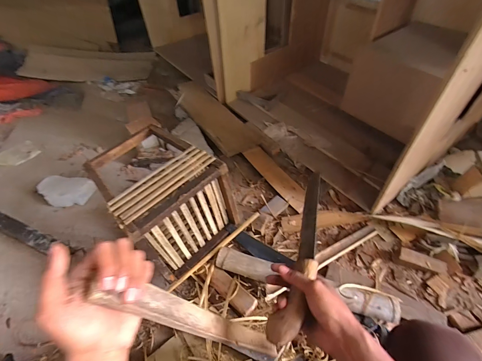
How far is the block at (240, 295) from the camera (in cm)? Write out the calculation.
Edge pixels: (213, 271), (252, 311)
True span: about 17.2 cm
Span in the image = sqrt((252 - 213)^2 + (311 - 271)^2) = 56 px
Focal length: about 250 px
Depth = focal length * true span / span in the image = 250 * 17.2 / 56 = 76.8 cm
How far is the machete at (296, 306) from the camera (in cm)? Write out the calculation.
Edge pixels: (319, 173), (269, 341)
True span: about 31.6 cm
Span in the image = sqrt((319 - 269)^2 + (341 - 173)^2) = 175 px
Depth = focal length * true span / span in the image = 250 * 31.6 / 175 = 45.1 cm
